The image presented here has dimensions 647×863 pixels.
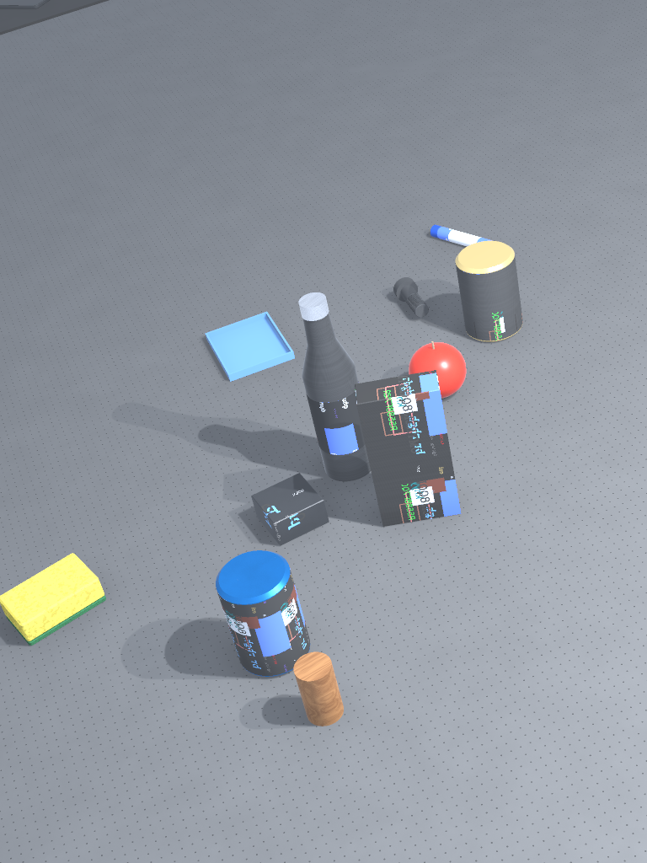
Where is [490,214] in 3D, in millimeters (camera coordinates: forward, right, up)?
(2016, 244, 317)

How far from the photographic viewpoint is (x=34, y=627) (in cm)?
146.8

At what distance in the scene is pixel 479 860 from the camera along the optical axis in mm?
1165

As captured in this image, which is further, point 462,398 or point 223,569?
point 462,398

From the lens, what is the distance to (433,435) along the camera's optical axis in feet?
4.745

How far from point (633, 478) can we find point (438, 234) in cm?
60.2

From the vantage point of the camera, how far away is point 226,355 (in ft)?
6.063

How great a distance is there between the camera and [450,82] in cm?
240.3

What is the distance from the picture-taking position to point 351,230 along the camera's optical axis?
2057 mm

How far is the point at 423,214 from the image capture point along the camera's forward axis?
205.4cm

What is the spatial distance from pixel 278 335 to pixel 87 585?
51.5 cm

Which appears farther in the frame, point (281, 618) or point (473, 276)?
point (473, 276)

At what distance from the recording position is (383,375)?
1748 mm

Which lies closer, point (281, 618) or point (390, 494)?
point (281, 618)

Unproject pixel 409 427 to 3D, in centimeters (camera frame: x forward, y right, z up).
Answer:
(143.9, 9.0, 0.4)

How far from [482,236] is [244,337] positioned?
14.93 inches

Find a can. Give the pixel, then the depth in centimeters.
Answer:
[263, 612], 131.8 centimeters

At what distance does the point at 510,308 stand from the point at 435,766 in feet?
2.223

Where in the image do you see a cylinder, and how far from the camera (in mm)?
(318, 688), 1282 mm
